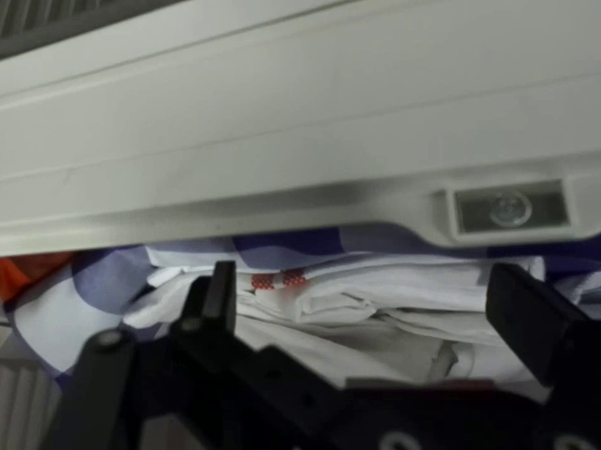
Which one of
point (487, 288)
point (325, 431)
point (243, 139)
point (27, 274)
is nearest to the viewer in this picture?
point (325, 431)

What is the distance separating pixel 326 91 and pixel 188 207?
4.2 cm

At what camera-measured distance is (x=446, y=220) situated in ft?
0.297

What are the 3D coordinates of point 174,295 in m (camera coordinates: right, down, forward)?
(-0.058, 0.032, 0.207)

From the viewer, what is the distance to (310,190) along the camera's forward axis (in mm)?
99

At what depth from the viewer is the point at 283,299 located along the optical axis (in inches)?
7.99

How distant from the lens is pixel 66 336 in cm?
21.1

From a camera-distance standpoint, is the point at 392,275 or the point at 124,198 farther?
the point at 392,275

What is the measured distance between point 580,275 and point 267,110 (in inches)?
5.95

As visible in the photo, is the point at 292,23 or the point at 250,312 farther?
the point at 250,312

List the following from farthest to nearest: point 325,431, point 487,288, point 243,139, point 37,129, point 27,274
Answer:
point 27,274 → point 487,288 → point 37,129 → point 243,139 → point 325,431

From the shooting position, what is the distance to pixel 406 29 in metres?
0.100

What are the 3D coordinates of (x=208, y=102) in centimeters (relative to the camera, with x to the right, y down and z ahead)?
(-2.3, -3.1, 11.4)

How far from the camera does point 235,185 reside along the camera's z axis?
0.344ft

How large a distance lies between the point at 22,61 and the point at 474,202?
14.7 cm

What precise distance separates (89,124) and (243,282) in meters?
0.099

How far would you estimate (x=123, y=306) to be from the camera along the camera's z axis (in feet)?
0.690

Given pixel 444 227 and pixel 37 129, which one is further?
pixel 37 129

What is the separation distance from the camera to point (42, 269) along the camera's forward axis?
0.214 metres

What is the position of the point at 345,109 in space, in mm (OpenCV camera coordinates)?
(10, -25, 100)

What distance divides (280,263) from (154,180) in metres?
0.076

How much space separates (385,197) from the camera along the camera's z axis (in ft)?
0.311

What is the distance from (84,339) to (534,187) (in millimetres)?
203
